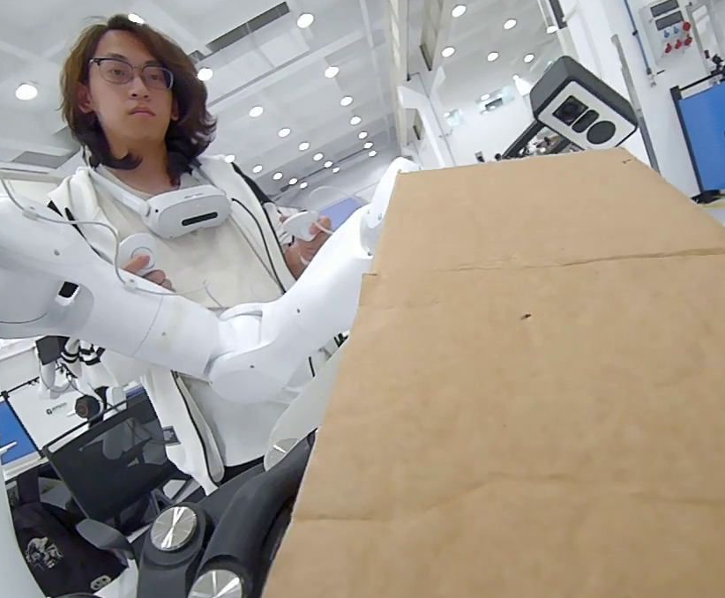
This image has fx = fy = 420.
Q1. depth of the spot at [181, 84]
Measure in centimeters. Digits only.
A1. 77.3

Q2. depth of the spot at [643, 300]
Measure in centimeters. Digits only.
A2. 7.4

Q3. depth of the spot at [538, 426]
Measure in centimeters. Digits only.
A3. 5.9

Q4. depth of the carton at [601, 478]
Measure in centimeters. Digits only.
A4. 5.1

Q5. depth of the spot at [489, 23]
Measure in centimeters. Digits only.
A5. 521.0

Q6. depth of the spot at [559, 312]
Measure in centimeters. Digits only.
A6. 7.6

